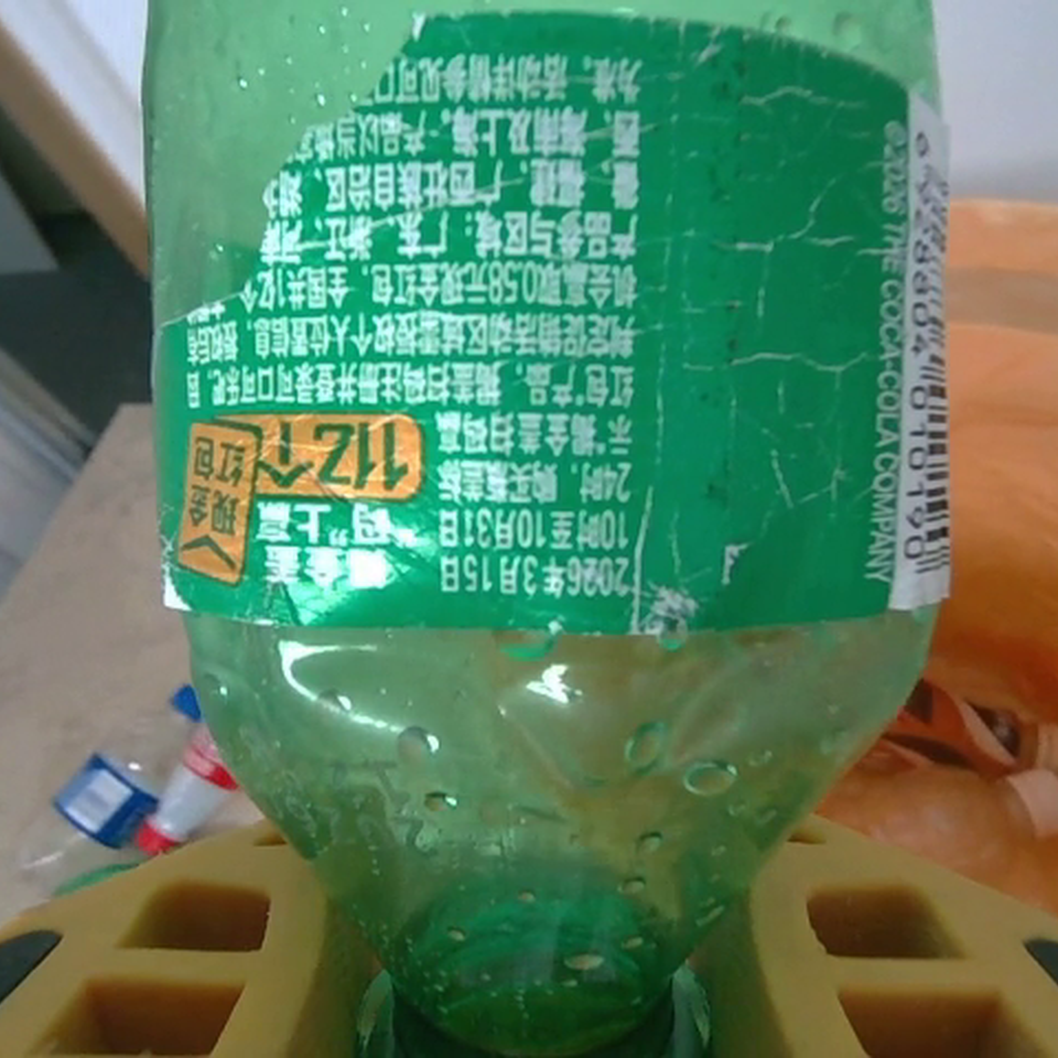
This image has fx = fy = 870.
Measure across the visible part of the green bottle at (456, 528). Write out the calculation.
Actual size ~ 6.2 cm
Opposite edges: (162, 530), (947, 525)
Apparent size = sqrt((947 - 162)**2 + (530 - 525)**2) = 785 px
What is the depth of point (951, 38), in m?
0.440
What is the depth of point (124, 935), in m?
0.064
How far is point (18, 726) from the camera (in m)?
0.710
